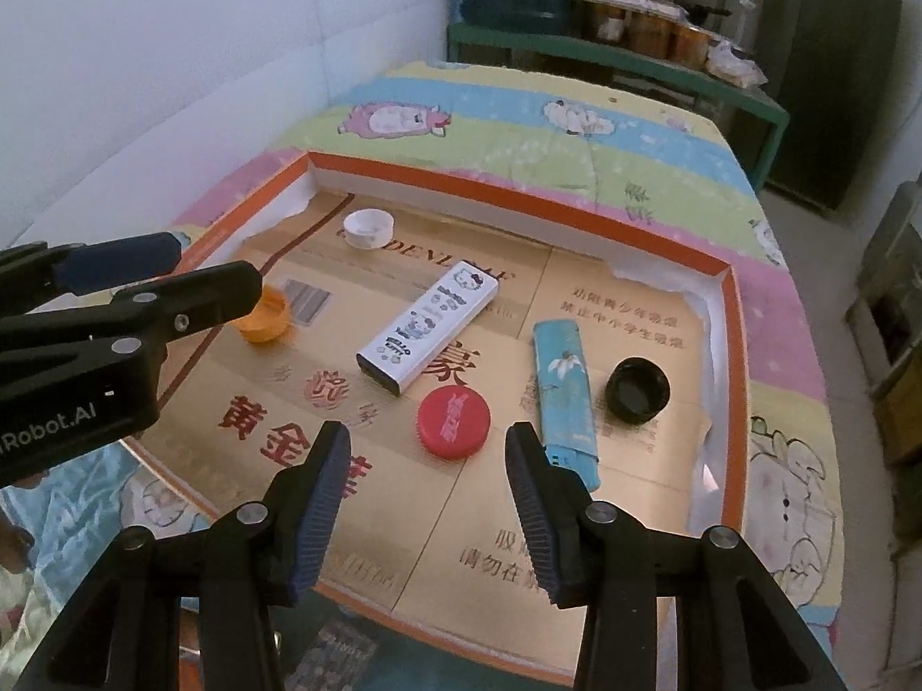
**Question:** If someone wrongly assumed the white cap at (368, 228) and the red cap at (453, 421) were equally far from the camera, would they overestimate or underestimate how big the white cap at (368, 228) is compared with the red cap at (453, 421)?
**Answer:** Underestimate.

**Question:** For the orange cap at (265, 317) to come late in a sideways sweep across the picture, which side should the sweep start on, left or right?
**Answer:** Right.

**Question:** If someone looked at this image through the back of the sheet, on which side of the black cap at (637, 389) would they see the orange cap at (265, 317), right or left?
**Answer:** Right.

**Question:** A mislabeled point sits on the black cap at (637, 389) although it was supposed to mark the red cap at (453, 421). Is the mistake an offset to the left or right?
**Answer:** Right.

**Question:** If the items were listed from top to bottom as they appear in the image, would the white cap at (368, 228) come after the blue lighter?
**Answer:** No.

